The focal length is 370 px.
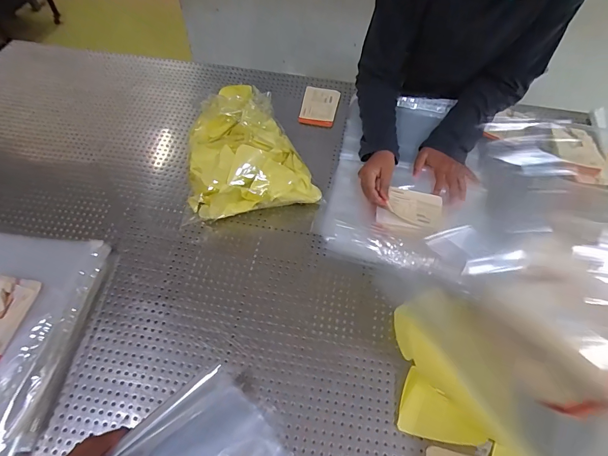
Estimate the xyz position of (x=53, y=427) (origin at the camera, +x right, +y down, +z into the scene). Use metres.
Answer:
(-0.351, 0.279, 0.513)

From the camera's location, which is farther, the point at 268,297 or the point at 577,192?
the point at 577,192

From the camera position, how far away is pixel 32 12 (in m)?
2.009

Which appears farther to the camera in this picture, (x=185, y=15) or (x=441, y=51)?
(x=185, y=15)

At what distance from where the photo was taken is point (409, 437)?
1.771 feet

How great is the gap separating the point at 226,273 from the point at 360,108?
507mm

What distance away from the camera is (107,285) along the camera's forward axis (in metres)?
0.635

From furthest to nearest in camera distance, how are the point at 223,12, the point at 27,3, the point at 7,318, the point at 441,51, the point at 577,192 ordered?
the point at 27,3
the point at 223,12
the point at 441,51
the point at 577,192
the point at 7,318

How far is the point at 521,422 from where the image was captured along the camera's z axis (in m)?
0.506

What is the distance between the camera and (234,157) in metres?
0.689

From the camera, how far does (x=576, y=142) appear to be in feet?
2.574

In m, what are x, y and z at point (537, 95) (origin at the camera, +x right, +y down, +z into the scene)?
(0.961, -0.547, 1.510)

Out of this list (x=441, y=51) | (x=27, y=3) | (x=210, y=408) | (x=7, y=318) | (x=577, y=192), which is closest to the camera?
(x=210, y=408)

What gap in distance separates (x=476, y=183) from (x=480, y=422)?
46.1cm

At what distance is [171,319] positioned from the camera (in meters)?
0.618

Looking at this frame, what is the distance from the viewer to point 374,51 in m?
0.828

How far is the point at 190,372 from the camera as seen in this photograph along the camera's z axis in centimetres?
57.4

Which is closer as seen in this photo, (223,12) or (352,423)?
(352,423)

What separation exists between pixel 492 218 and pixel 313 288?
1.276ft

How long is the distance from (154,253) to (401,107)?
668mm

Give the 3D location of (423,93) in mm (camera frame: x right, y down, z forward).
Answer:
(297, -335, 914)

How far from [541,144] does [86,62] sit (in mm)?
1082

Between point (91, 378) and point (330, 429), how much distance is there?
36.8 centimetres
